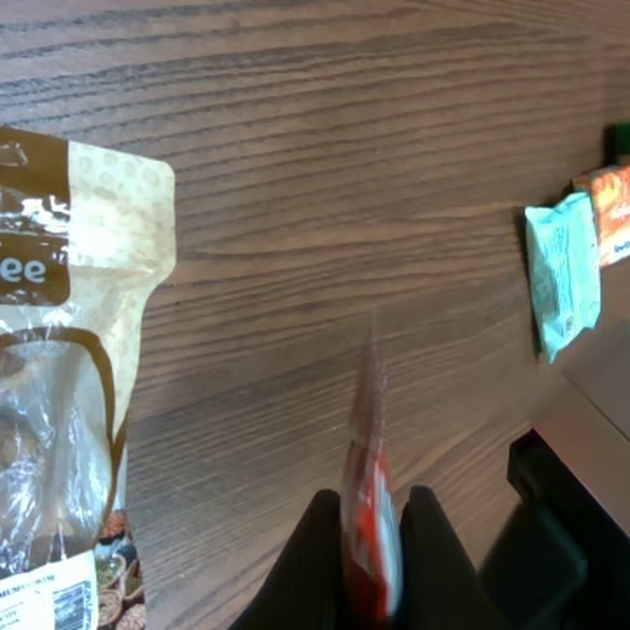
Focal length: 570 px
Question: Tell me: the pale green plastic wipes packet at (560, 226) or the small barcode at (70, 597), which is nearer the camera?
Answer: Closer: the small barcode

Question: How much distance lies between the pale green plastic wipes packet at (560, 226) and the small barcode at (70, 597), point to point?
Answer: Close to 37.5 centimeters.

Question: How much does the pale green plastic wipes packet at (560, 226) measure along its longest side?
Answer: That's around 11.3 centimeters.

